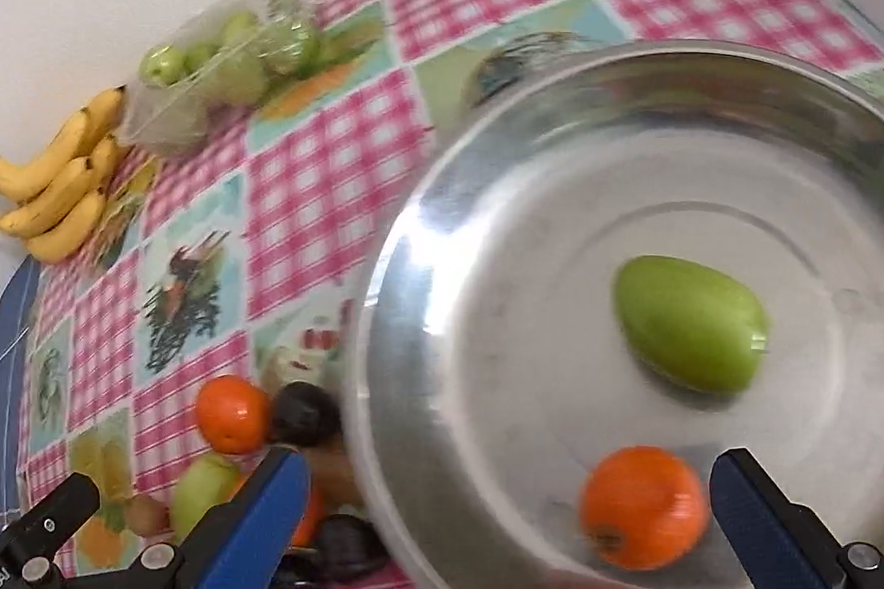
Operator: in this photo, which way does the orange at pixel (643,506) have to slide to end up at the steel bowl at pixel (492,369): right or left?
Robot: Left.
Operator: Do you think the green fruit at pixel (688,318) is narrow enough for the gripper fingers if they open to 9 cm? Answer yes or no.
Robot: Yes.
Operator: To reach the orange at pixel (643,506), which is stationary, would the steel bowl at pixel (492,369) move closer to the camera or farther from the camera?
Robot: Closer.
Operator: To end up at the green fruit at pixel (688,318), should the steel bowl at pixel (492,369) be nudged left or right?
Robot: Right.
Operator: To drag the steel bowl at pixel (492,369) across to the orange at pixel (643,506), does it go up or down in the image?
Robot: Down.
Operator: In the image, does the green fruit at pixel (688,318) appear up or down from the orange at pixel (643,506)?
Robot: Up.
